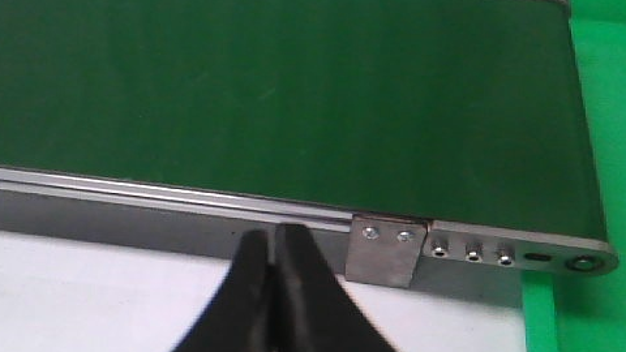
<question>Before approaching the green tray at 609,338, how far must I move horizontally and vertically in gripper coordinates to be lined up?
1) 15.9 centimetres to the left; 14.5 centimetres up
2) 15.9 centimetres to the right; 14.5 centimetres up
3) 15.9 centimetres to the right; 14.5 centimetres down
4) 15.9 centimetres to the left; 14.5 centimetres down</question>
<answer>3)</answer>
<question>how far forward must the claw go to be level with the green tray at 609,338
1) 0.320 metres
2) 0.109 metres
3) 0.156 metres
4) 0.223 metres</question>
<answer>3)</answer>
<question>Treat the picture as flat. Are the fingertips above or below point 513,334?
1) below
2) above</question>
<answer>2)</answer>
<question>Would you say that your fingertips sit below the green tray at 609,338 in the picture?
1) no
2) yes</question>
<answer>1)</answer>
